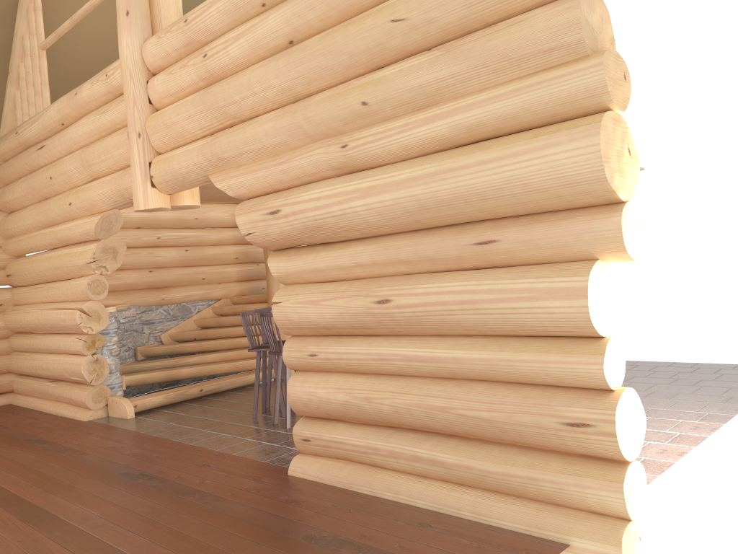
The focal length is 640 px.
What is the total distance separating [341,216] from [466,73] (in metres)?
1.43

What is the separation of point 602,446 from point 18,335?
10.1m

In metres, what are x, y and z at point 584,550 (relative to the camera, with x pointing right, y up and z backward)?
(1.23, -1.56, -3.64)

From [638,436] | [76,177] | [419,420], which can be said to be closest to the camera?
[638,436]

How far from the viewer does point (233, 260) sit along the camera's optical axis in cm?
1196

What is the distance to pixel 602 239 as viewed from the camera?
3.63 m

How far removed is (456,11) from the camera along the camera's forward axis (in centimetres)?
416

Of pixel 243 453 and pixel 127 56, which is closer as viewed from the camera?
pixel 243 453

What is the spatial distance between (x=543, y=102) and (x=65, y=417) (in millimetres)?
8138

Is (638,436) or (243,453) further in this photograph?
(243,453)

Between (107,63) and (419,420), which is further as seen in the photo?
(107,63)

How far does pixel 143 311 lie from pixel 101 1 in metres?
4.83

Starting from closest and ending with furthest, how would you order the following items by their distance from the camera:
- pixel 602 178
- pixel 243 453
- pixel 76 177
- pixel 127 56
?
1. pixel 602 178
2. pixel 243 453
3. pixel 127 56
4. pixel 76 177

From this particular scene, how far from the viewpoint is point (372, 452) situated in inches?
193

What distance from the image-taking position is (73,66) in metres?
10.9

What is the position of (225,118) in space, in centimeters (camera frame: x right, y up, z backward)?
(-137, 151, -611)

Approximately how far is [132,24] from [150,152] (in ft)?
4.69

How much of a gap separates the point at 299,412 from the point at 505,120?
304 centimetres

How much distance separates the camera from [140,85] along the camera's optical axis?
23.3 ft

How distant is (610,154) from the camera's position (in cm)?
355

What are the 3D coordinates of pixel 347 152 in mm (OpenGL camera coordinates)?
(-164, 959, -4928)

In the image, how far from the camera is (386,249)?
4.80 metres

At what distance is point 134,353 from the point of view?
10487 millimetres
